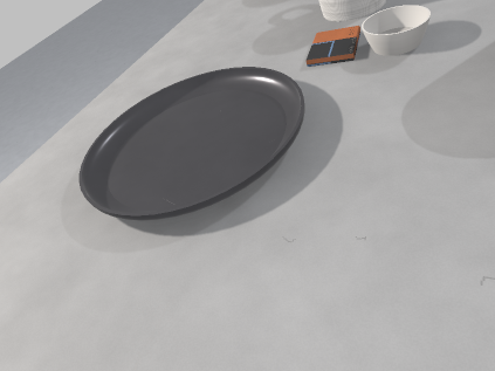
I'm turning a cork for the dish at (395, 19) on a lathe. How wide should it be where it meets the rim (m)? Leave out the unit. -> 0.05
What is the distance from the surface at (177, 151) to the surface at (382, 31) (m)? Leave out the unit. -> 0.20
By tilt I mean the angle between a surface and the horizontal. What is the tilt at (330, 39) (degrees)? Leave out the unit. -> 0
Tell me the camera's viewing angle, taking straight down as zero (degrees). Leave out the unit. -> 51
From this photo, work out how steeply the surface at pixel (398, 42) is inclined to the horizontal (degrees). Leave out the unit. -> 71
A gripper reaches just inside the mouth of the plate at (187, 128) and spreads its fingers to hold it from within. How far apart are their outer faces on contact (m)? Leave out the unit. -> 0.17
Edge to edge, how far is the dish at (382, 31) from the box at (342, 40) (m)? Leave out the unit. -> 0.01
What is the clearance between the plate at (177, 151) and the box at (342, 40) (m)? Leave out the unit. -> 0.03
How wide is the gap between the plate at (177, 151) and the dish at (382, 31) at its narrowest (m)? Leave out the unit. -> 0.07
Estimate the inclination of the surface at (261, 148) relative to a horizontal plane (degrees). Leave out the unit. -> 0
